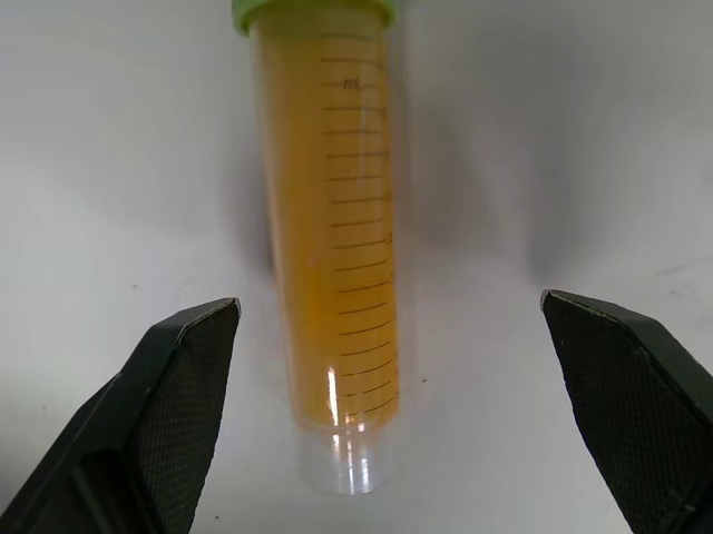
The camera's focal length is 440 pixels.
| camera depth of the tube at pixel 335,256 | 4 in. |
| the spot at pixel 237,257/the spot at pixel 269,46 closer to camera | The spot at pixel 269,46. |
| more distant: the spot at pixel 418,175 or the spot at pixel 121,379 | The spot at pixel 418,175. |
| the spot at pixel 269,46 to the tube at pixel 335,256 dist | 2 in. |
| the spot at pixel 397,89 depth value | 4 in. |
| deeper of the spot at pixel 654,345 and the spot at pixel 382,342 | The spot at pixel 382,342. |
| real distance the spot at pixel 382,342 to the spot at pixel 654,345 | 2 in. |
